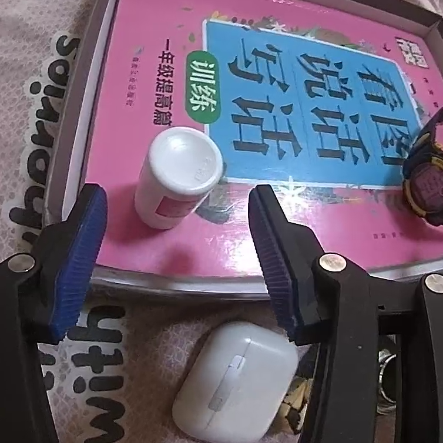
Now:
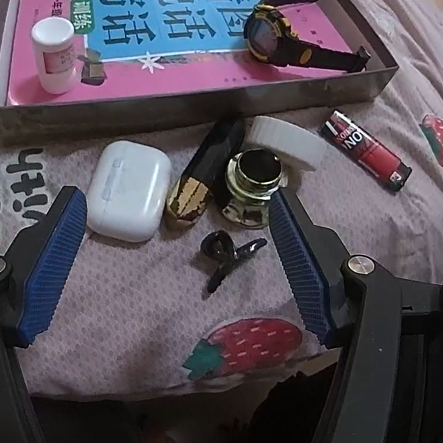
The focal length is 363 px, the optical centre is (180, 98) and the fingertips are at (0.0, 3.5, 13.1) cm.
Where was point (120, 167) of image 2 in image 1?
[238, 368]
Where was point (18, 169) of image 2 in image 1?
[86, 337]
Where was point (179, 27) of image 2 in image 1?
[330, 139]
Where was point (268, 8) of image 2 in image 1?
out of view
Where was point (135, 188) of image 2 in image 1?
[251, 397]
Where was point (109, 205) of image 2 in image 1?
[215, 417]
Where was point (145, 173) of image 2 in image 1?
[267, 378]
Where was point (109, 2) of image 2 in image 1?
[241, 72]
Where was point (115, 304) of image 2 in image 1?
out of view
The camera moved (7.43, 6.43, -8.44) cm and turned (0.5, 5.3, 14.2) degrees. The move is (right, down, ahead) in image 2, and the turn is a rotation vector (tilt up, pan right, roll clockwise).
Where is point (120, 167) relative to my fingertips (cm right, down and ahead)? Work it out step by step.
Same point in image 1: (238, 368)
Lens distortion: too large to triangulate
Depth by eye ≈ 20.4 cm
Right of the camera = (x − centre x) × depth / focal length = (120 − 180) × 20.4 / 363 = -3.4 cm
Down from the camera = (y − centre y) × depth / focal length = (167 − 98) × 20.4 / 363 = 3.9 cm
From the fingertips = (right, down, depth) − fingertips = (-3.4, 3.9, 20.4) − (0.0, 3.5, 13.1) = (-3.4, 0.4, 7.3) cm
Between the fingers? no
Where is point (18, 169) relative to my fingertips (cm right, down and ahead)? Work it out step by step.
Same point in image 1: (86, 337)
Lens distortion: too large to triangulate
Depth by eye ≈ 20.4 cm
Right of the camera ≈ -9.9 cm
Down from the camera ≈ 4.3 cm
From the fingertips = (right, down, depth) − fingertips = (-9.9, 4.3, 20.4) − (0.0, 3.5, 13.1) = (-9.9, 0.8, 7.3) cm
Between the fingers? no
